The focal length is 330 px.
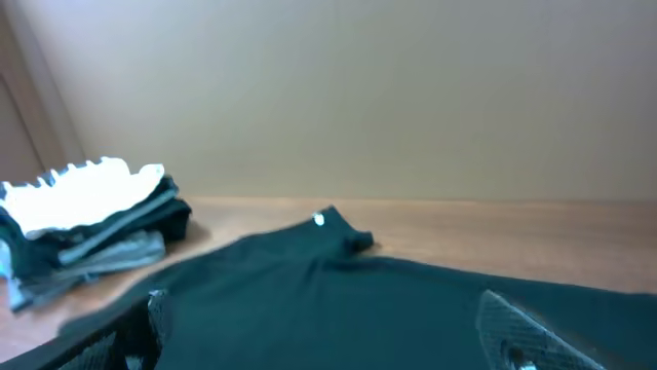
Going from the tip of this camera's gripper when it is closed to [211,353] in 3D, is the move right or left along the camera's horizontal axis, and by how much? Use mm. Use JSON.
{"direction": "left", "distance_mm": 121}

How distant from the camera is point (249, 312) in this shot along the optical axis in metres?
0.402

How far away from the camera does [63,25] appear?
0.762 metres

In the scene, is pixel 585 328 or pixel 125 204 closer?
pixel 585 328

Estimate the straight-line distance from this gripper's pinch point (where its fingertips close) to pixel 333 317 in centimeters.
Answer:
30.5

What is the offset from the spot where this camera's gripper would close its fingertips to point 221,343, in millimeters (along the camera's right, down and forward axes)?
(-114, 140, 268)

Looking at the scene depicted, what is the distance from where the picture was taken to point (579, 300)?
34.1 cm

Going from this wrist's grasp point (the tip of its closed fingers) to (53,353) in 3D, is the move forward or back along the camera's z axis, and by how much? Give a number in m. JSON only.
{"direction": "back", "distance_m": 0.037}

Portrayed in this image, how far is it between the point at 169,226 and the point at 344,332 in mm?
394

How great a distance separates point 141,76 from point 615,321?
89.4 centimetres

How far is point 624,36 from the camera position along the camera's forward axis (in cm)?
43.2

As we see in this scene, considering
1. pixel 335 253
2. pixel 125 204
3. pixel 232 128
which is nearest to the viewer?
pixel 335 253

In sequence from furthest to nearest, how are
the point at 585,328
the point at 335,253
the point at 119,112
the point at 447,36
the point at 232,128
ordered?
the point at 119,112, the point at 232,128, the point at 447,36, the point at 335,253, the point at 585,328

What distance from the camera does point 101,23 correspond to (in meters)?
0.722

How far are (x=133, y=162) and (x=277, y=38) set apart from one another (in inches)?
21.31

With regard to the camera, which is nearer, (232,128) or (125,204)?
(125,204)

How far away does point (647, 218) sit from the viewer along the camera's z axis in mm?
456

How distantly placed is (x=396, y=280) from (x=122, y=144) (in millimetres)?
789

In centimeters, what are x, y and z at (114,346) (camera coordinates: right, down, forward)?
(-4.6, 3.5, 7.1)

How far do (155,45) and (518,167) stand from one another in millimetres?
741

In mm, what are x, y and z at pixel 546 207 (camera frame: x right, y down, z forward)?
(352, 37, 526)

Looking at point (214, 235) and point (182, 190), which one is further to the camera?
point (182, 190)

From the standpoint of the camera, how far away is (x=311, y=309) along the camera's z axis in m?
0.392

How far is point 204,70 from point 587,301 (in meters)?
0.712

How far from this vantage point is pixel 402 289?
40.0cm

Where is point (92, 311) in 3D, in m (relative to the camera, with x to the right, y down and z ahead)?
(-0.319, 0.176, 0.453)

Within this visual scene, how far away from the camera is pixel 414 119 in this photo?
57.2 cm
